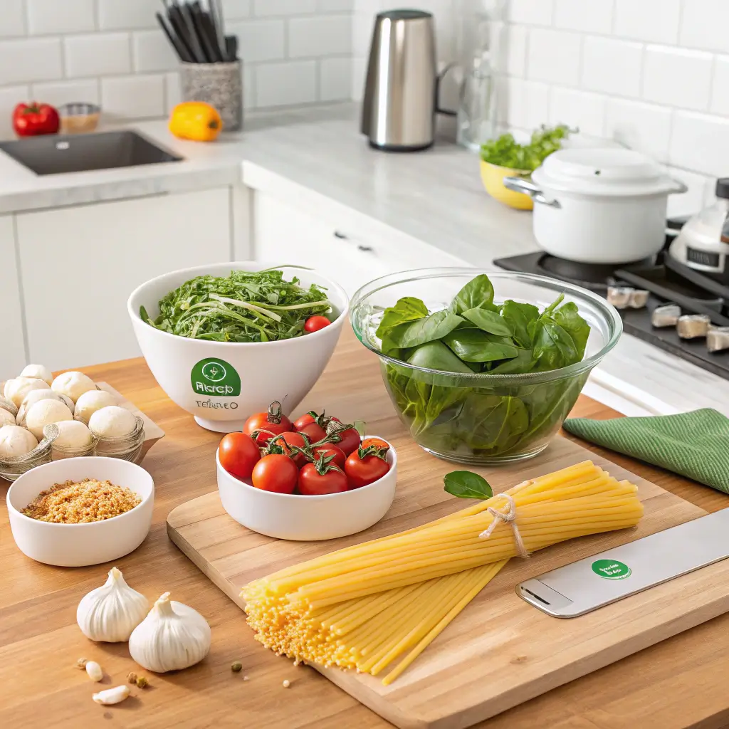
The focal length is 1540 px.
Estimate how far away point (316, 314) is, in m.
1.482
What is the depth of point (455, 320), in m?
1.324
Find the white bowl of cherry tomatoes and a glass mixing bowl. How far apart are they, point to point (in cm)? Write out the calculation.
White bowl of cherry tomatoes: pixel (304, 476), depth ≈ 124.4 cm
Glass mixing bowl: pixel (485, 395), depth ≈ 132.7 cm
Offset in the image plane ≈ 16.5 cm
Depth offset = 132.7 - 124.4 = 8.3 cm
Total distance = √(offset in the image plane² + depth offset²) = √(16.5² + 8.3²) = 18.5 cm
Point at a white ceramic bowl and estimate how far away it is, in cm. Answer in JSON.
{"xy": [234, 359], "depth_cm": 140.0}
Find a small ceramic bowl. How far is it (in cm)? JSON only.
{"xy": [307, 507], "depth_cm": 123.5}
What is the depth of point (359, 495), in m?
1.248
